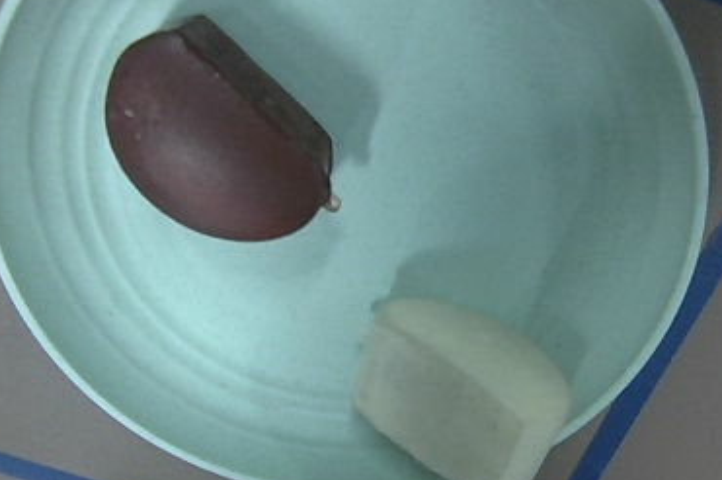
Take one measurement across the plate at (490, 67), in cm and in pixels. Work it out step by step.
Real size ~ 19.5 cm
Opposite edges: (8, 292), (667, 17)
Size in the image = sqrt((667 - 8)**2 + (292 - 17)**2) = 714 px
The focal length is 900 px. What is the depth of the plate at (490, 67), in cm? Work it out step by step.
Distance from the camera = focal length * real size / size in the image = 900 * 19.5 / 714 = 24.6 cm
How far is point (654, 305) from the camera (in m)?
0.26
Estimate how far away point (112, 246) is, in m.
0.28
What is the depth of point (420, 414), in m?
0.26
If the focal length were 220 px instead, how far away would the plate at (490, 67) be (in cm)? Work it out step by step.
Distance from the camera = focal length * real size / size in the image = 220 * 19.5 / 714 = 6.0 cm
